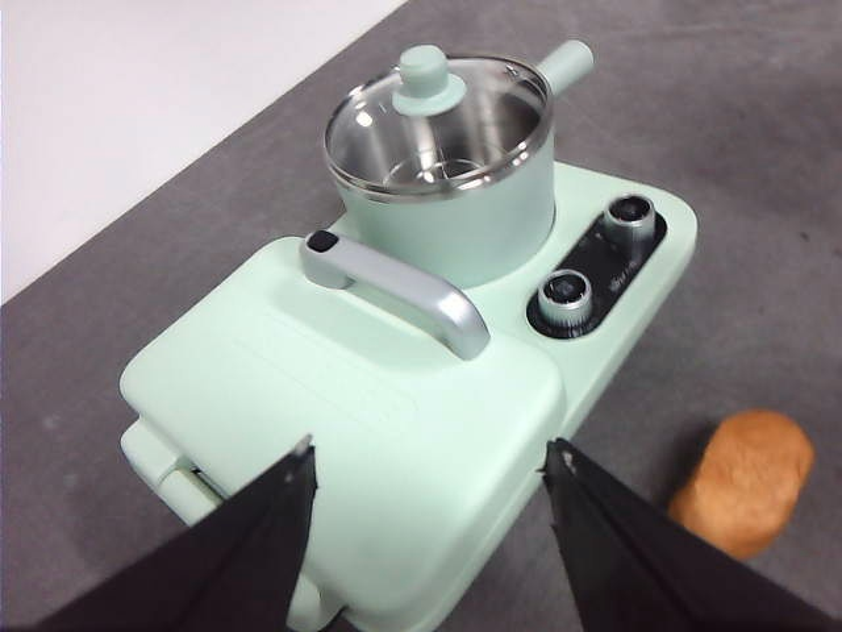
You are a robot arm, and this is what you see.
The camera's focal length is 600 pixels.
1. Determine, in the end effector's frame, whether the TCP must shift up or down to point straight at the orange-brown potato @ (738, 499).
To aim directly at the orange-brown potato @ (738, 499), the end effector must shift, in its own frame, down.
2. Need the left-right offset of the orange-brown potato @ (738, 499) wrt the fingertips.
The side-to-side move that centers the gripper on the orange-brown potato @ (738, 499) is 15.1 centimetres right.
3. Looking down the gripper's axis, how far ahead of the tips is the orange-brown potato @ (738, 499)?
Only counting the approach direction, the orange-brown potato @ (738, 499) is forward of the fingertip plane by 14.1 centimetres.
